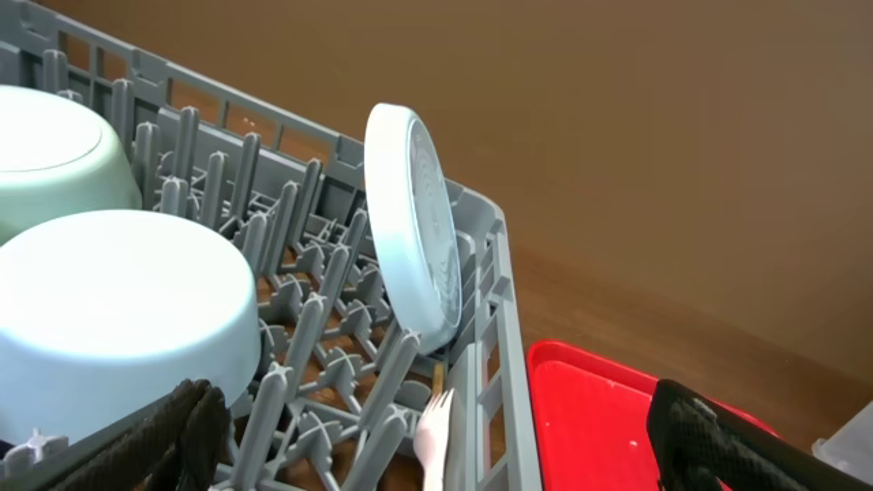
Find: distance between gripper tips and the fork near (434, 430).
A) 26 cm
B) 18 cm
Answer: B
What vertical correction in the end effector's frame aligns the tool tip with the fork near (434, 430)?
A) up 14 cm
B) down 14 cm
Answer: B
